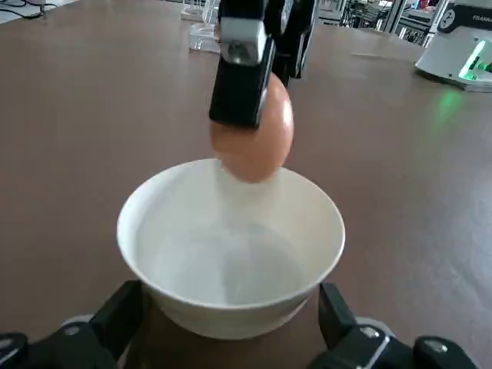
<question>what sideways move puts the gripper in line with the brown egg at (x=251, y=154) in inches?</question>
<answer>Best guess: 0.4 in right.</answer>
<question>In a straight line, how far is the white bowl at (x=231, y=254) from the fingertips in inches?</question>
<answer>About 1.4 in from the white bowl.</answer>
<question>Along the line the hand is pointing, how far ahead of the fingertips does the brown egg lie in inches?</question>
<answer>0.5 in ahead.</answer>
<question>Self-check: in my camera frame, up or down to aim at the brown egg?</question>
<answer>Up, as the camera sees it.</answer>
